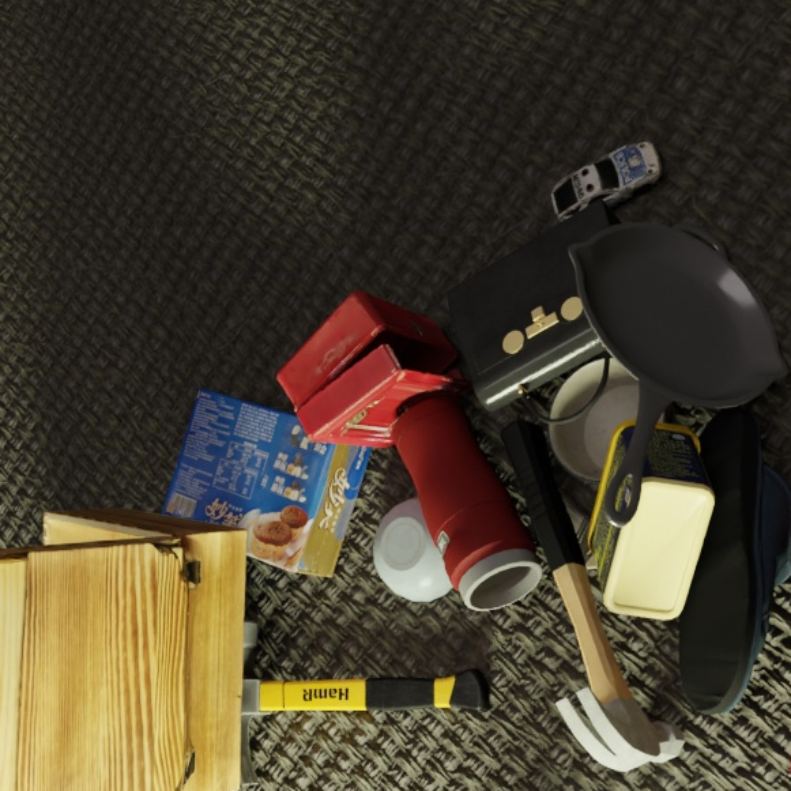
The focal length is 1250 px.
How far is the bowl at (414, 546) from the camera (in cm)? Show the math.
Edges: (391, 508), (430, 602)
Actual size: about 10.0 cm
Size in the image = sqrt((430 - 391)^2 + (602 - 508)^2) = 102 px
Distance = focal length * actual size / size in the image = 1250 * 10.0 / 102 = 122.5 cm
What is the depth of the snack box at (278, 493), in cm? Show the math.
Edges: (178, 456), (352, 512)
Actual size: about 19.4 cm
Size in the image = sqrt((352 - 178)^2 + (512 - 456)^2) = 183 px
Distance = focal length * actual size / size in the image = 1250 * 19.4 / 183 = 132.5 cm
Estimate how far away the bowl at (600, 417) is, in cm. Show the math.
Edges: (619, 361), (560, 464)
Actual size: about 10.8 cm
Size in the image = sqrt((619 - 560)^2 + (464 - 361)^2) = 119 px
Distance = focal length * actual size / size in the image = 1250 * 10.8 / 119 = 113.4 cm
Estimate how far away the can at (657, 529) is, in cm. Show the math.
Edges: (676, 424), (623, 615)
Actual size: about 16.6 cm
Size in the image = sqrt((676 - 623)^2 + (615 - 424)^2) = 198 px
Distance = focal length * actual size / size in the image = 1250 * 16.6 / 198 = 104.8 cm
